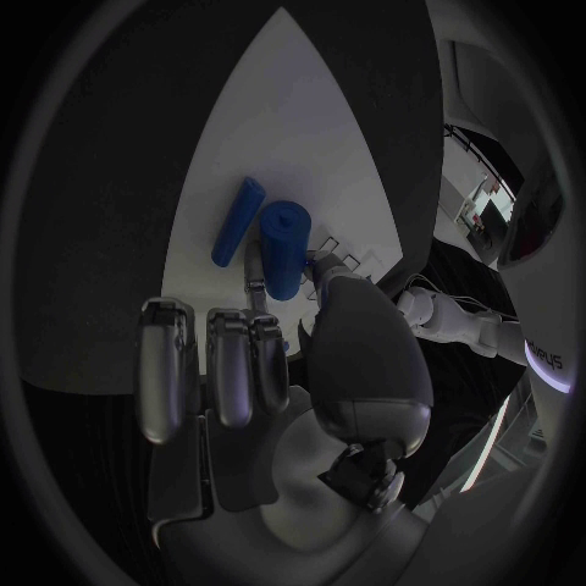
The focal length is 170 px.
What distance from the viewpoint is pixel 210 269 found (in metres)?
0.124

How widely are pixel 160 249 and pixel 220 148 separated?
0.228 ft

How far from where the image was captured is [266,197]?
4.05 inches

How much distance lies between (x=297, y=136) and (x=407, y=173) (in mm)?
149

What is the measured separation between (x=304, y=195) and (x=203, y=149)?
0.074 meters

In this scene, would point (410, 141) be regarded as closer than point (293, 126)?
No

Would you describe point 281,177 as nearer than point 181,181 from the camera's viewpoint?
No

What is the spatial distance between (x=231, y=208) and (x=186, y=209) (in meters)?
0.028

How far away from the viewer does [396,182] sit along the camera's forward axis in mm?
144

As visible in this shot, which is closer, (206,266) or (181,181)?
(181,181)

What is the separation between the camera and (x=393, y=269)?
0.358 metres

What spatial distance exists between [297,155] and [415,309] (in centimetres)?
46.8

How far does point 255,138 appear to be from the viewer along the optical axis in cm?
7.3

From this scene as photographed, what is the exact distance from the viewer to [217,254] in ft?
0.337

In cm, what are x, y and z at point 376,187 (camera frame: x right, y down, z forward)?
(8.8, -8.5, 13.9)

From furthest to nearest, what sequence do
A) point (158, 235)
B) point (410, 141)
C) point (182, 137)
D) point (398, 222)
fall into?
point (398, 222)
point (410, 141)
point (158, 235)
point (182, 137)

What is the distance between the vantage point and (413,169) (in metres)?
0.139

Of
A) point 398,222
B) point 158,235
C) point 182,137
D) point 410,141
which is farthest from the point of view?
point 398,222

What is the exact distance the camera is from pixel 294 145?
8.5 centimetres

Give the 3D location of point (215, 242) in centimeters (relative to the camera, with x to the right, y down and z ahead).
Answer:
(-5.3, -2.9, 11.0)

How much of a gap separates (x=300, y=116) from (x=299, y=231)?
2.21 inches

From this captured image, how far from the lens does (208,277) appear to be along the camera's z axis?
0.129 m

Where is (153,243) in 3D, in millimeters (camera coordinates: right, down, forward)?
(-92, -27, 87)
